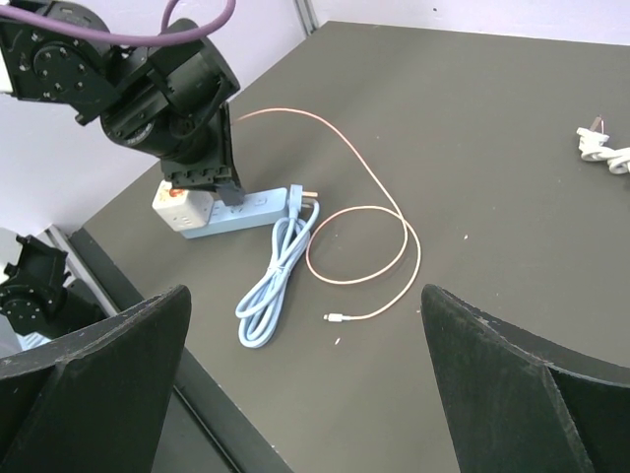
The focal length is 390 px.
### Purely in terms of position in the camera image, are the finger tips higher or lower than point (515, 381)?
higher

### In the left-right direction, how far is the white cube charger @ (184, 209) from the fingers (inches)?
left by 6.7 in

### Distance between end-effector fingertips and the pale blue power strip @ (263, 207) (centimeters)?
39.4 cm

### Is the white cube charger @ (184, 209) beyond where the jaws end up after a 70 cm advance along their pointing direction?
no

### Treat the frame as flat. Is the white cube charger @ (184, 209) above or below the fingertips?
above

